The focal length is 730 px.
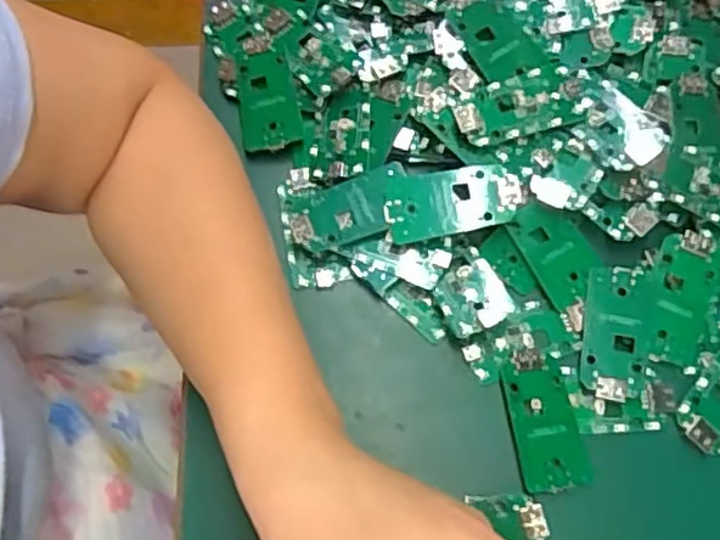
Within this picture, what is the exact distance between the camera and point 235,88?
38.9 centimetres

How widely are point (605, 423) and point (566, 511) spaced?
4.4cm

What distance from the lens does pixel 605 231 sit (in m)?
0.360

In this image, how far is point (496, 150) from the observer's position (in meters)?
0.357

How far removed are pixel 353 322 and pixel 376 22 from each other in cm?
16.1

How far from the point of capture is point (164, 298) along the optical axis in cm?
29.4

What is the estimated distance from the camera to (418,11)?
384 millimetres

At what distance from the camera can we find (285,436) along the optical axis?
0.243 meters

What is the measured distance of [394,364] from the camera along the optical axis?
35.1 cm

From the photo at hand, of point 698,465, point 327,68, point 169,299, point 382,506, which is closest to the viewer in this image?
point 382,506

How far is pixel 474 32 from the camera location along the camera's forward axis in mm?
367

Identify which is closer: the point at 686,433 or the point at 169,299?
the point at 169,299

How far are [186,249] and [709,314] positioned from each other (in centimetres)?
24.7

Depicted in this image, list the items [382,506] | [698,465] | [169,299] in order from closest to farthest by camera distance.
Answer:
[382,506]
[169,299]
[698,465]

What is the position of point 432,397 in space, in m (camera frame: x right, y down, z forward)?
(0.034, 0.060, 0.347)

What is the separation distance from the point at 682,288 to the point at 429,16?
0.187 m

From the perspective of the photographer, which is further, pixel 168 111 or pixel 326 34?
pixel 326 34

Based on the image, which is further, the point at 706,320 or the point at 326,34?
the point at 326,34

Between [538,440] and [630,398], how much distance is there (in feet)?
0.157

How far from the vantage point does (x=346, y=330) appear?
35.6 cm

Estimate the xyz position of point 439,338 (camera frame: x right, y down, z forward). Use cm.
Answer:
(3.8, 3.3, 35.1)

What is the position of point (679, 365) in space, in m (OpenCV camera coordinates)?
(0.150, 0.045, 0.346)
